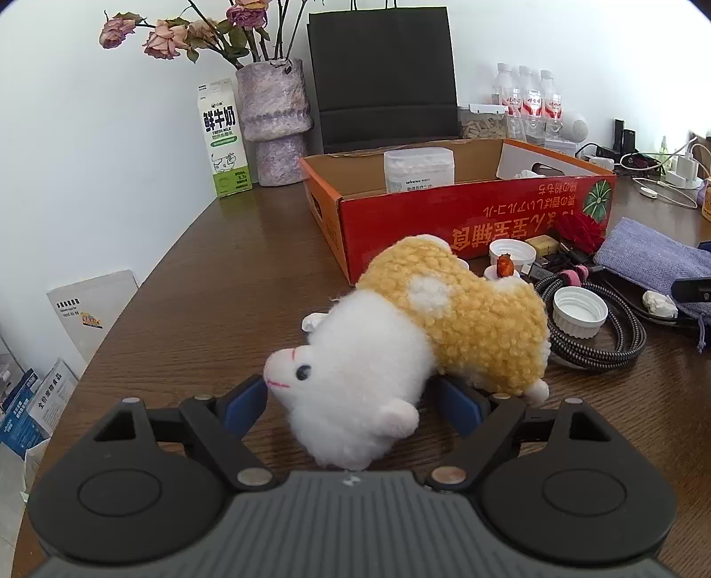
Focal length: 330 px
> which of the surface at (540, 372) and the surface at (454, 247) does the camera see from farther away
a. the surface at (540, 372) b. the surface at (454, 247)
b
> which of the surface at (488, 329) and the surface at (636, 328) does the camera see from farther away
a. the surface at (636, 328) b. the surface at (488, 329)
a
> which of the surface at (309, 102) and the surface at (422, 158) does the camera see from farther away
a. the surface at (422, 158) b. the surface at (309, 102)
b
